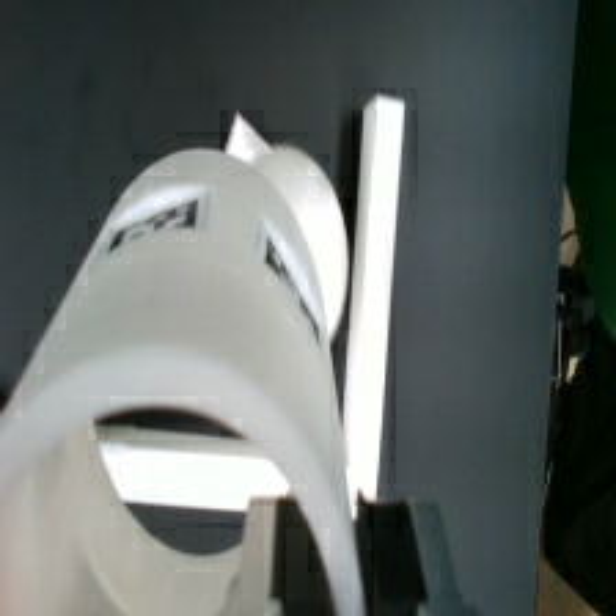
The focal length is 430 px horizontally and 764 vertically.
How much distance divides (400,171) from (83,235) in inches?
8.99

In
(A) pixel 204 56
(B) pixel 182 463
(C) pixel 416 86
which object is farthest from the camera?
(C) pixel 416 86

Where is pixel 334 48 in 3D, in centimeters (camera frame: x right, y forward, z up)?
(1.6, 32.4, 10.7)

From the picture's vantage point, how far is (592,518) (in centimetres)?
114.7

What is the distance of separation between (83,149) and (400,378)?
9.65 inches

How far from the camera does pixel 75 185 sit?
11.47 inches

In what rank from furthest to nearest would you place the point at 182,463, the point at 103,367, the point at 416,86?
the point at 416,86 > the point at 182,463 > the point at 103,367

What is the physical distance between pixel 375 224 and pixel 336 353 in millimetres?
63

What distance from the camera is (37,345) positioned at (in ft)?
0.948

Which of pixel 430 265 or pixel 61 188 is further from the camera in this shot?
pixel 430 265

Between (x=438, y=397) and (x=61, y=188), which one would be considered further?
(x=438, y=397)

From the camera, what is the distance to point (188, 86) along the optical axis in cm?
30.4

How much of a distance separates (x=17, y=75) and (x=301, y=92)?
0.614 ft

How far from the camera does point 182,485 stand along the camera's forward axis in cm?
27.9

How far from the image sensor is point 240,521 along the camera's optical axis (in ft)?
1.049

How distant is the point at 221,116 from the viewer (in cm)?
30.9

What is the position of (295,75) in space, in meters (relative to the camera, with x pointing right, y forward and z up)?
(-0.012, 0.319, 0.094)

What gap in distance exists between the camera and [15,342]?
28.7cm

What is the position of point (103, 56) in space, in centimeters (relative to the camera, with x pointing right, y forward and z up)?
(-14.0, 29.3, 9.3)

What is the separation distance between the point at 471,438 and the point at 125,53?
0.308 meters

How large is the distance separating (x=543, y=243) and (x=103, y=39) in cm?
34.8

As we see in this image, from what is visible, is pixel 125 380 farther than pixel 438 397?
No

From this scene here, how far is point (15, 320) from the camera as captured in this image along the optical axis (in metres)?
0.286
